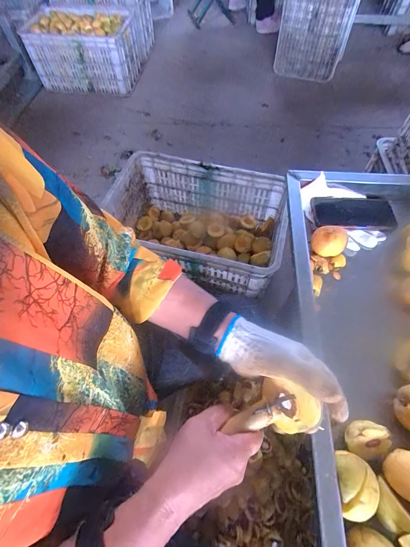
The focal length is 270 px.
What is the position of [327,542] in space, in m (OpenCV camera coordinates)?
(0.129, 0.282, 0.283)

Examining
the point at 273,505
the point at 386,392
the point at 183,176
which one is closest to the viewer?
the point at 386,392

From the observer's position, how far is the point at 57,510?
22.8 centimetres

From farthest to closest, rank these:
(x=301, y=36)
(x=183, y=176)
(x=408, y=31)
(x=408, y=31) > (x=301, y=36) > (x=183, y=176)

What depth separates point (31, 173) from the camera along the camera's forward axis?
0.694 feet

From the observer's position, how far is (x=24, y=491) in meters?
0.194

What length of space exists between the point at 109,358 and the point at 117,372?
0.079 ft

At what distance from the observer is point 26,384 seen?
188 mm

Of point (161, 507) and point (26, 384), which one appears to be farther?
point (161, 507)

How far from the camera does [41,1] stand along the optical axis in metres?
1.748

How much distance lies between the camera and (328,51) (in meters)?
1.650

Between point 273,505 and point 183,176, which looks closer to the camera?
point 273,505

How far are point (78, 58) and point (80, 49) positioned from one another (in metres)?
0.046

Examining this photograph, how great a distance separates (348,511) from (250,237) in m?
0.681

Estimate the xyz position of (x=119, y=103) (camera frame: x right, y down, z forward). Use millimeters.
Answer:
(-529, -1044, 1664)

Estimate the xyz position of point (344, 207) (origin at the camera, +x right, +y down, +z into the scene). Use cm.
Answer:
(29.4, -13.9, 57.1)

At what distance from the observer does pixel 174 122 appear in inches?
61.83

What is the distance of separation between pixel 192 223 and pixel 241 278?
328 millimetres

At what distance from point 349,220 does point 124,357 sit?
50.6cm

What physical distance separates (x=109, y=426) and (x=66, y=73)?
2.044 meters

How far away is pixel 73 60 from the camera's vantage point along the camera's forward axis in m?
1.568

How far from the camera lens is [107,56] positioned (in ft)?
4.968
